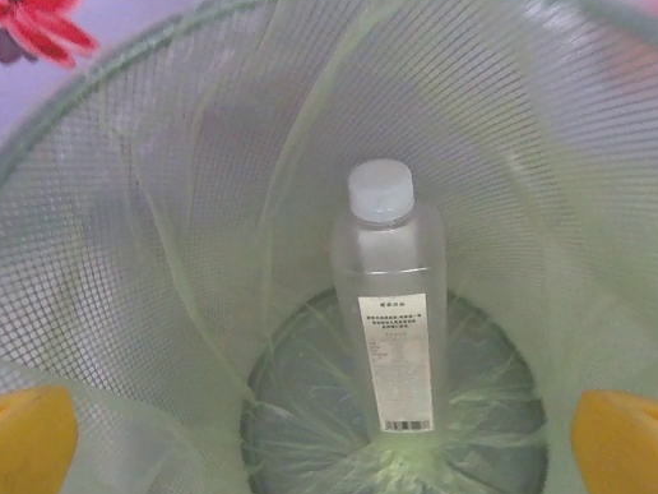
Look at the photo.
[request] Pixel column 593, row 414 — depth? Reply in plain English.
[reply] It's roughly 9.2 centimetres from the lens.
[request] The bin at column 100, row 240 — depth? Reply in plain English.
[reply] It's roughly 19.8 centimetres from the lens.
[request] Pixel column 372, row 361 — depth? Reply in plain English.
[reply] It's roughly 28.6 centimetres from the lens.
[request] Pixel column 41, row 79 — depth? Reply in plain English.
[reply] It's roughly 33.8 centimetres from the lens.
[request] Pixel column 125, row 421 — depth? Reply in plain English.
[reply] It's roughly 21.5 centimetres from the lens.
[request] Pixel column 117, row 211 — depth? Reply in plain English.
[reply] It's roughly 19.9 centimetres from the lens.
